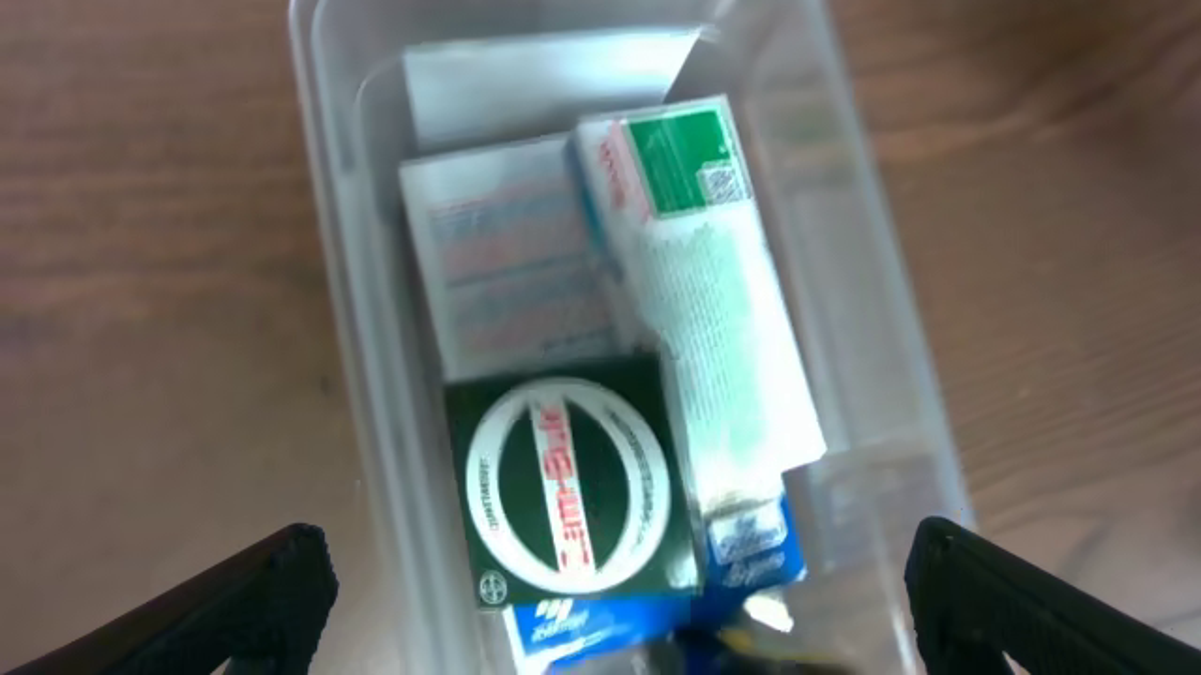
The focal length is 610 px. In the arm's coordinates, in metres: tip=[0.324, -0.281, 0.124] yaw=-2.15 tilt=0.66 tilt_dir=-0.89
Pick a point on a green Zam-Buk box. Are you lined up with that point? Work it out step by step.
Green Zam-Buk box: pixel (577, 518)
Going straight down, the gripper lands at: (540, 508)
Error right in the image ≈ 0.010 m
Error up in the image ≈ -0.002 m
Image right, in the arm's axes = (cos(yaw), sin(yaw)) = (cos(-2.15), sin(-2.15)) = (-0.547, -0.837)
Image up, in the arm's axes = (-sin(yaw), cos(yaw)) = (0.837, -0.547)
Move = error right * image right + error up * image up = 0.010 * (-0.547, -0.837) + (-0.002) * (0.837, -0.547) = (-0.007, -0.007) m
Goal = tip + move = (0.324, -0.281) + (-0.007, -0.007) = (0.317, -0.288) m
Length of the move = sqrt((-0.007)^2 + (-0.007)^2) = 0.010 m
Lined up (within 0.02 m)? 0.010 < 0.02, so yes
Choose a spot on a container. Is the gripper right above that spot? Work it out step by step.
Container: pixel (432, 75)
Going straight down, the gripper lands at: (540, 508)
Error right in the image ≈ -0.035 m
Error up in the image ≈ 0.129 m
Image right, in the arm's axes = (cos(yaw), sin(yaw)) = (cos(-2.15), sin(-2.15)) = (-0.547, -0.837)
Image up, in the arm's axes = (-sin(yaw), cos(yaw)) = (0.837, -0.547)
Move = error right * image right + error up * image up = -0.035 * (-0.547, -0.837) + 0.129 * (0.837, -0.547) = (0.127, -0.041) m
Goal = tip + move = (0.324, -0.281) + (0.127, -0.041) = (0.451, -0.322) m
Length of the move = sqrt(0.127^2 + (-0.041)^2) = 0.133 m
Lined up (within 0.02 m)? 0.133 >= 0.02, so no
